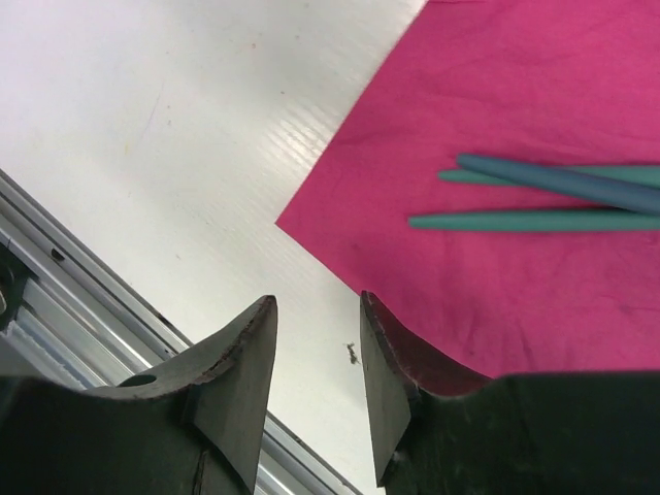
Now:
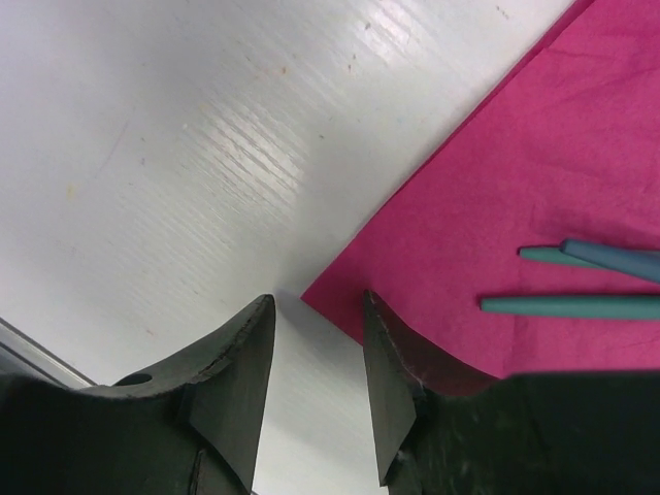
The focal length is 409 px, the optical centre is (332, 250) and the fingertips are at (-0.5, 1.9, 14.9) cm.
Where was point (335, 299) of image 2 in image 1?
[301, 223]
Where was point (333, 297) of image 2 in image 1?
[299, 222]
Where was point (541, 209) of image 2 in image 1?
[450, 135]
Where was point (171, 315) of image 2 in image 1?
[192, 242]
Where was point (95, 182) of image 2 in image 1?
[141, 141]
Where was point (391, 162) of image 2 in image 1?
[332, 106]
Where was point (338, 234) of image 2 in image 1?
[300, 169]
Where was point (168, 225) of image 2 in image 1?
[188, 171]
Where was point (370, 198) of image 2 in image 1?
[319, 138]
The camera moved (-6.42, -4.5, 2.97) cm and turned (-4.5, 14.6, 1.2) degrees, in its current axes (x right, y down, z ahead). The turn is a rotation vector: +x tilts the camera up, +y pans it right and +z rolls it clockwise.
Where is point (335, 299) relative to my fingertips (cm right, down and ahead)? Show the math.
Match in image 1: (301, 223)
Lens distortion: small
Corrected for the turn = (301, 223) rotated by (4.5, -14.6, -1.2) degrees = (190, 190)
Shift in x = 190 - 335 = -145 px
Pixels from centre = 190 - 332 = -142 px
Depth = (focal length * move right - pixels from centre * move ahead) / shift = (409 * (-6.42) - (-142) * 2.97) / (-145) = (-2625.78 - (-421.74)) / (-145) = -2204.04 / (-145) = 15.2 cm
Right of the camera = (x - centre x) * depth / focal length = (335 - 332) * 15.2 / 409 = 0.1 cm
Down from the camera = (y - centre y) * depth / focal length = (299 - 250) * 15.2 / 409 = 1.8 cm
From the fingertips = (right, down, depth) - fingertips = (0.1, 1.8, 15.2) - (-0.5, 1.9, 14.9) = (0.6, -0.1, 0.3) cm
Between the fingers? yes
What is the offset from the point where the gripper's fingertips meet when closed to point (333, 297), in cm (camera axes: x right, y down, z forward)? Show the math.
Match in image 1: (299, 222)
Lens distortion: small
Corrected for the turn = (299, 222) rotated by (4.5, -14.6, -1.2) degrees = (188, 189)
Shift in x = 188 - 333 = -145 px
Pixels from centre = 188 - 332 = -144 px
Depth = (focal length * move right - pixels from centre * move ahead) / shift = (409 * (-6.42) - (-144) * 2.97) / (-145) = (-2625.78 - (-427.68)) / (-145) = -2198.1 / (-145) = 15.2 cm
Right of the camera = (x - centre x) * depth / focal length = (333 - 332) * 15.2 / 409 = 0.0 cm
Down from the camera = (y - centre y) * depth / focal length = (297 - 250) * 15.2 / 409 = 1.7 cm
From the fingertips = (right, down, depth) - fingertips = (0.0, 1.7, 15.2) - (-0.5, 1.9, 14.9) = (0.5, -0.2, 0.3) cm
Between the fingers? yes
